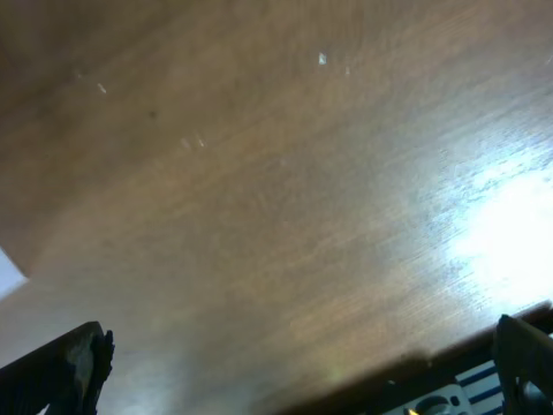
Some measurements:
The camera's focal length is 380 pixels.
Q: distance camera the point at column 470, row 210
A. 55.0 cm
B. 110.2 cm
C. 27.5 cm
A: C
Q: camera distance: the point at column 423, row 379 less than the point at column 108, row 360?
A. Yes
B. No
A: B
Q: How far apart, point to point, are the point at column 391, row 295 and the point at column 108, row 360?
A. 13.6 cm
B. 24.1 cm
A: B
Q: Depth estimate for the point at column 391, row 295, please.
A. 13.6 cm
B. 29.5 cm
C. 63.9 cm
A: B
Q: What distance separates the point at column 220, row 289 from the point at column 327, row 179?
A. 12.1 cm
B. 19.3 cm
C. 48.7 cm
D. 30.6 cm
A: A
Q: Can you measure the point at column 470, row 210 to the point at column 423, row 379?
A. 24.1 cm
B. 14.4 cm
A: B
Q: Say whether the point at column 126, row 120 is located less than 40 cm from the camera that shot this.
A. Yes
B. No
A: A
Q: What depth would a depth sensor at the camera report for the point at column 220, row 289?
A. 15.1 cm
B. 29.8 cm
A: B
